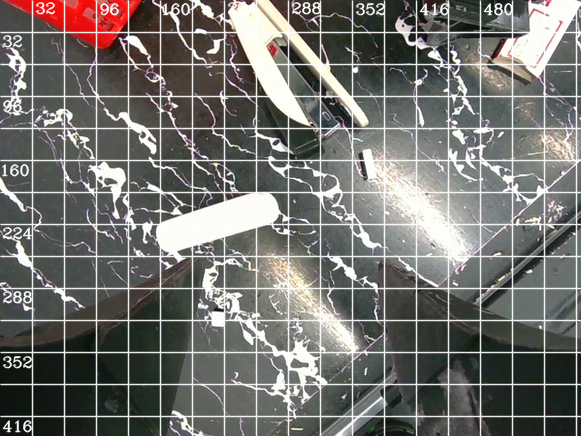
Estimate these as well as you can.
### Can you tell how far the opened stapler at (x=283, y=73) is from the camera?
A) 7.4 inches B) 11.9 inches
B

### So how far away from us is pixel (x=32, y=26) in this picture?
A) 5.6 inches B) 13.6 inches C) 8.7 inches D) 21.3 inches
B

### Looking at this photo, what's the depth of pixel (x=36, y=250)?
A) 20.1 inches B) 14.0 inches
B

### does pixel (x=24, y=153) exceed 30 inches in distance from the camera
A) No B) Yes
A

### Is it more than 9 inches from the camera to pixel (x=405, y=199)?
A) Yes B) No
A

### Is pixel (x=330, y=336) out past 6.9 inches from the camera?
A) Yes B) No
A

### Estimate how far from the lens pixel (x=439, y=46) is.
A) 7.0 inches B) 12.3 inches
B

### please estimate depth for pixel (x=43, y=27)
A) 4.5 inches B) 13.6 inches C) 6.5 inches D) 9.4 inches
B

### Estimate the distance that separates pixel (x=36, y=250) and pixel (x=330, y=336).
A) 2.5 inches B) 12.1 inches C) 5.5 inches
B

